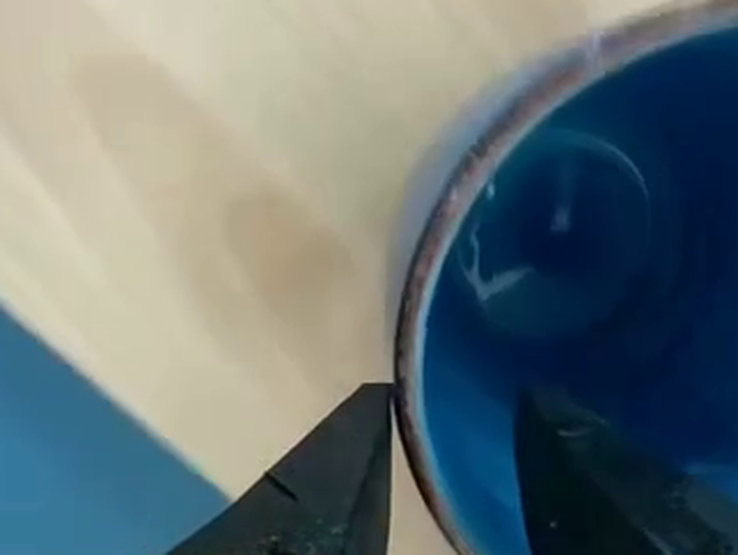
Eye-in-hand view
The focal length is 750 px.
gripper pushed 0.1 meters where it points... still short of the glossy blue round mug? Write 1 for yes and 0 for no. 0
Robot, is the wooden board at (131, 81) under 0.2 meters from your finger tips? Write 1 for yes and 0 for no. 1
Where's the glossy blue round mug relative to the claw, left or right? right
